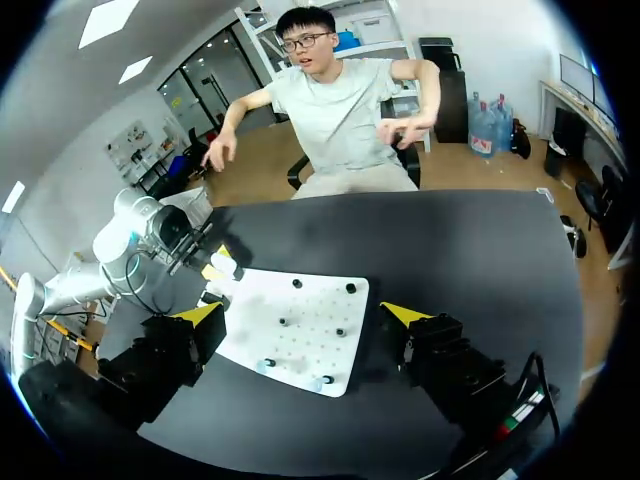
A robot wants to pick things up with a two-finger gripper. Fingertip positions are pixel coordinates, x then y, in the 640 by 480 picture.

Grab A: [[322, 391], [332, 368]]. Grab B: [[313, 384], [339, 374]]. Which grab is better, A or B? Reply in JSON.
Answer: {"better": "A", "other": "slips"}

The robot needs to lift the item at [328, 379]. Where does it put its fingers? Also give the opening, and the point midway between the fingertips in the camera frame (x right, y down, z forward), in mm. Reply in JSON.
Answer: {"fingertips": [[321, 391], [332, 367]], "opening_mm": 33, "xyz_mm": [21, 170, 202]}

